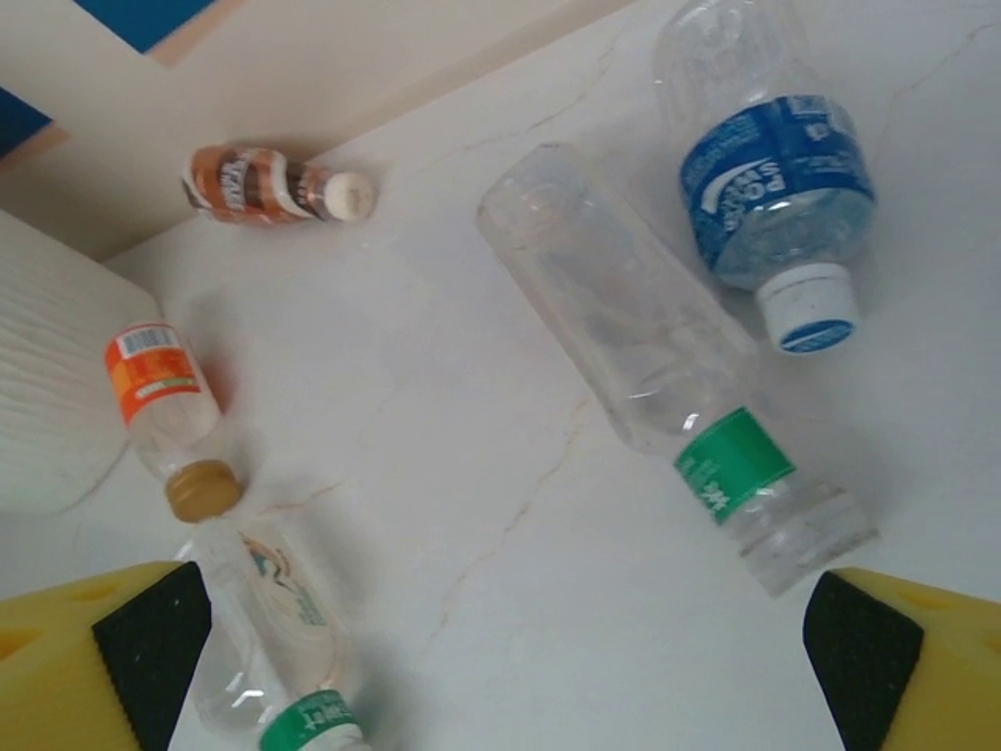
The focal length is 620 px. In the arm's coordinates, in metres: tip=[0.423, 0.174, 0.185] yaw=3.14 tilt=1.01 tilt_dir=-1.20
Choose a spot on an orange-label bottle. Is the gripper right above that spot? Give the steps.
Orange-label bottle: at (147, 360)
Where the gripper would land: (735, 638)
Gap right in the image ≈ -0.346 m
Gap up in the image ≈ 0.176 m
Image right, in the arm's axes = (cos(yaw), sin(yaw)) = (cos(3.14), sin(3.14)) = (-1.000, 0.002)
Image up, in the arm's axes = (-sin(yaw), cos(yaw)) = (-0.002, -1.000)
Move = gap right · image right + gap up · image up = -0.346 · (-1.000, 0.002) + 0.176 · (-0.002, -1.000) = (0.346, -0.177) m
Goal = tip + move = (0.423, 0.174) + (0.346, -0.177) = (0.769, -0.003) m
Length of the move = √(0.346² + (-0.177)²) = 0.389 m
Lined up (within 0.02 m)? 0.389 ≥ 0.02, so no
